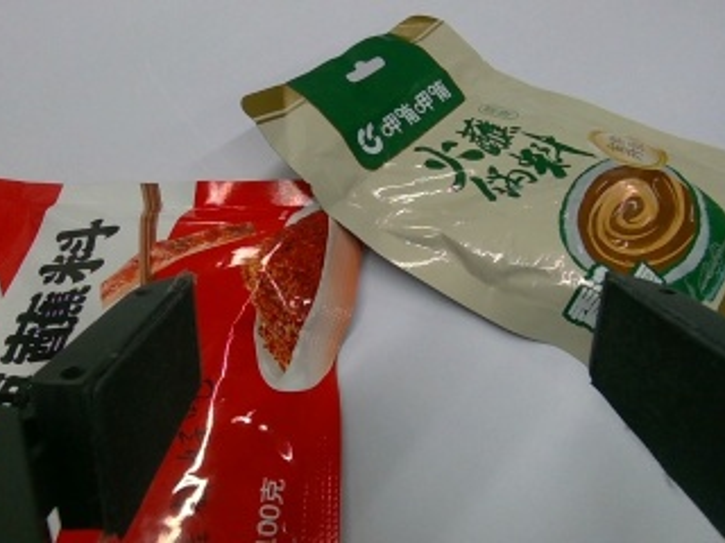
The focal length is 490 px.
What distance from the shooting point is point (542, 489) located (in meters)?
0.132

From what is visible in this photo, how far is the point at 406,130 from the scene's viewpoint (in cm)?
20.3

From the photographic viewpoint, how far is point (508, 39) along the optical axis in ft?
0.830

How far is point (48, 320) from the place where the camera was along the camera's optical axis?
150mm

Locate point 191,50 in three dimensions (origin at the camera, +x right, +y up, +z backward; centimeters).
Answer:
(-8.9, 11.5, -24.9)

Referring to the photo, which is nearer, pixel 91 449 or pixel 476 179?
pixel 91 449

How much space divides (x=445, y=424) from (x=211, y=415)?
0.065 metres

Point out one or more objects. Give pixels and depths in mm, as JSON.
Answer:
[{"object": "red sauce packet", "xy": [32, 281], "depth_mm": 161}, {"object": "green header", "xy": [379, 102], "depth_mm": 201}]

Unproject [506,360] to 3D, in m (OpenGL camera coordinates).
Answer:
(0.044, -0.028, -0.153)

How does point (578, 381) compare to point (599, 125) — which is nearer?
point (578, 381)

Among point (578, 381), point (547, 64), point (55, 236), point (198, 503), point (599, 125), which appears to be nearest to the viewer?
point (198, 503)

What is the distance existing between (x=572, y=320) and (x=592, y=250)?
0.078 feet

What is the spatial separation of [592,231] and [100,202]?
0.174 m

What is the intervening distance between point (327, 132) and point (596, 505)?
0.144 m

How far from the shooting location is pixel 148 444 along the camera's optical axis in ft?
0.243

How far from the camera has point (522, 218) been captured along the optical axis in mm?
167

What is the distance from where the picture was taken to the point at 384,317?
0.530 feet

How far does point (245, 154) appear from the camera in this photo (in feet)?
0.675
